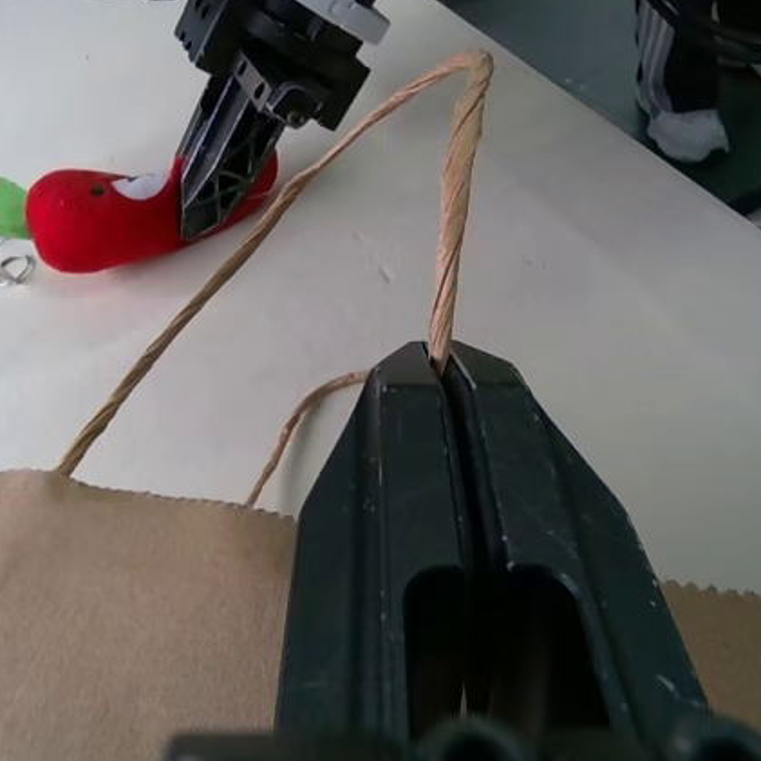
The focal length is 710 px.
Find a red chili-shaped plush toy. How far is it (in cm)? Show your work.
Position in the image: (91, 219)
Opposite edges: (63, 171), (73, 272)
Size in pixels = √((73 − 63)² + (272 − 171)²) = 101 px
Real size ≈ 3.9 cm
Distance from the camera = focal length × real size ÷ size in pixels = 710 × 3.9 ÷ 101 = 27.4 cm
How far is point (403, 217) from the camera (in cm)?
27.4
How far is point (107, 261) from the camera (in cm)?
28.1
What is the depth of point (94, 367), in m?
0.259
